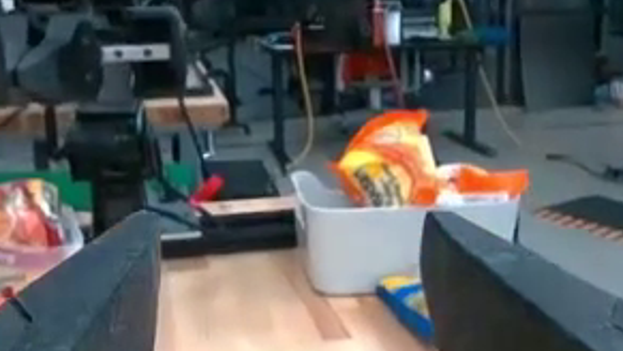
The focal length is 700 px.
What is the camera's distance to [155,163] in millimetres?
695

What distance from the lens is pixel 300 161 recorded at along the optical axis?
4.075 metres

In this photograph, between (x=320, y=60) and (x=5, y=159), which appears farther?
(x=320, y=60)

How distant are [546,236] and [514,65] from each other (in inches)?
93.45

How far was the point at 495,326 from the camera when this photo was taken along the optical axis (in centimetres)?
8.6

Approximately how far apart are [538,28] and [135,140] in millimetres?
4890

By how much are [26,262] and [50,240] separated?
0.082ft

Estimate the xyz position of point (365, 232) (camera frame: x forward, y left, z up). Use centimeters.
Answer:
(60.0, -4.3, -4.7)

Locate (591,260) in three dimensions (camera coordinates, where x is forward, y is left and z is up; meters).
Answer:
(2.862, -1.084, -0.324)

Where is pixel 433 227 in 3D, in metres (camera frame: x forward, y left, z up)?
(0.104, -0.017, -0.007)

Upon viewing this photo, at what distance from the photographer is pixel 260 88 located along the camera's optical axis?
14.807 ft

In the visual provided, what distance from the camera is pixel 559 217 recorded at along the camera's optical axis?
3.343 meters

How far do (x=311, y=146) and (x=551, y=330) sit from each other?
4.322 metres

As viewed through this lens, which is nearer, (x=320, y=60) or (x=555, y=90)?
(x=320, y=60)

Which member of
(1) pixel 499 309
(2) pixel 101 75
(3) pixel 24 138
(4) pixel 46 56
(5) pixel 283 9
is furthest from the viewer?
(5) pixel 283 9

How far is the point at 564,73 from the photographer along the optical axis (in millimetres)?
5287

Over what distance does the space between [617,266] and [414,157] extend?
93.72 inches

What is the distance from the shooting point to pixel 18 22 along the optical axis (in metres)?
0.435

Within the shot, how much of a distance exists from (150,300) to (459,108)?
513.8 cm

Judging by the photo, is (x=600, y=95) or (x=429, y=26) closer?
(x=429, y=26)

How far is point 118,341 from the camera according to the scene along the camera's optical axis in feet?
0.263

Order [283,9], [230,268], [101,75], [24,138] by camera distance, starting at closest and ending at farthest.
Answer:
[101,75]
[230,268]
[24,138]
[283,9]

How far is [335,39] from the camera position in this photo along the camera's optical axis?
3.937 m
